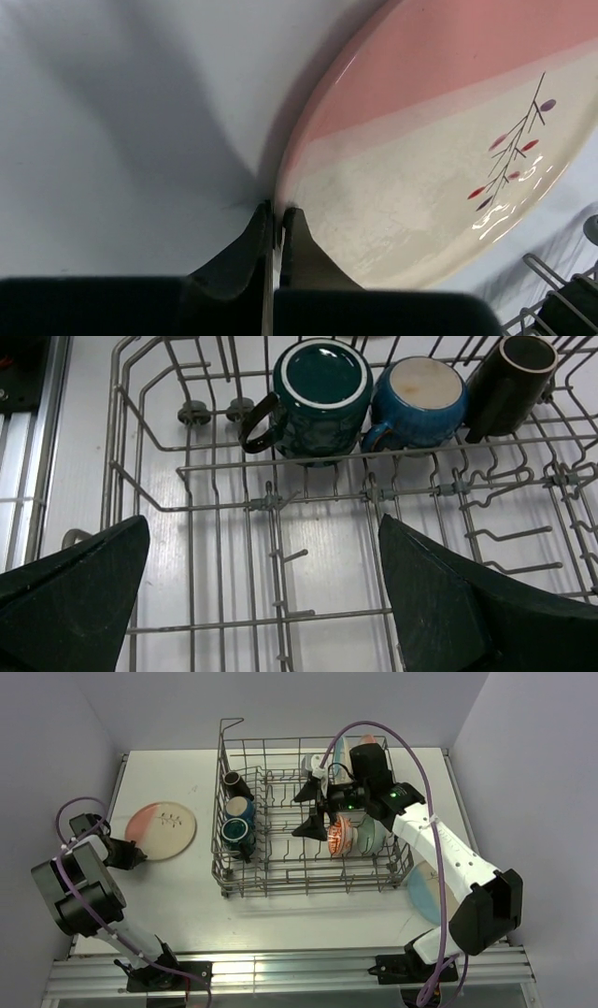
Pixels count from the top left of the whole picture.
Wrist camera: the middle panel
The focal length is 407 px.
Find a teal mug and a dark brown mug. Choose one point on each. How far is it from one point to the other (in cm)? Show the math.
Teal mug: at (322, 385), depth ≈ 32.6 cm
Dark brown mug: at (515, 375), depth ≈ 34.4 cm
Difference across the image ≈ 16.8 cm
Depth difference = 34.4 - 32.6 = 1.8 cm
Straight-line distance = sqrt(difference across the image^2 + depth difference^2) = sqrt(16.8^2 + 1.8^2) = 16.9 cm
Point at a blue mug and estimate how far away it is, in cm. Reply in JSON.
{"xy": [418, 397], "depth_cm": 34.8}
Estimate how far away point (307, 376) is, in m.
0.329
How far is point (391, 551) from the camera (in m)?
0.133
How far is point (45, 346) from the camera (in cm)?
48.3
